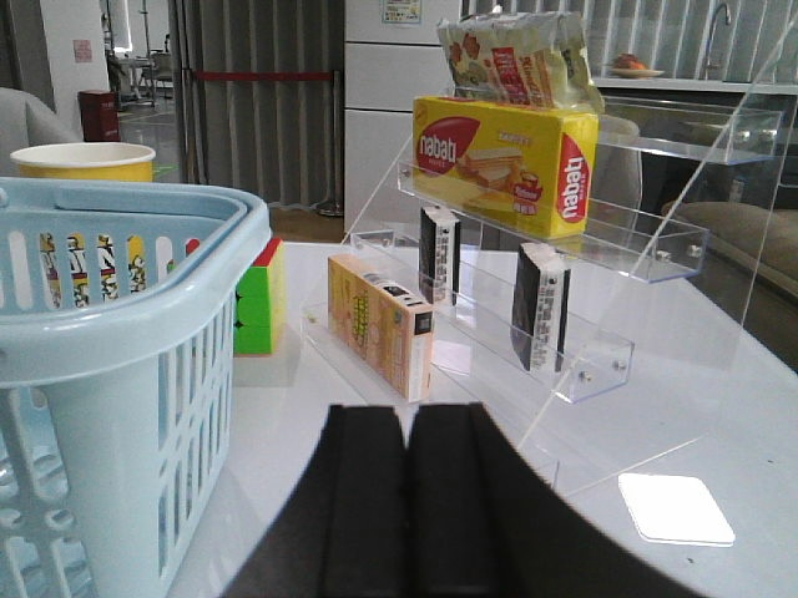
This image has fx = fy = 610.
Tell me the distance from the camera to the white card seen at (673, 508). about 40.6 cm
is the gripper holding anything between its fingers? no, nothing
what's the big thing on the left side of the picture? a light blue plastic basket
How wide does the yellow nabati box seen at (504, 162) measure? about 9.2 cm
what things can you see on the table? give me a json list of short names ["light blue basket", "clear shelf stand", "yellow nabati box", "snack bag", "orange box", "black and white box", "black and white box", "red, yellow and green cube", "white square"]
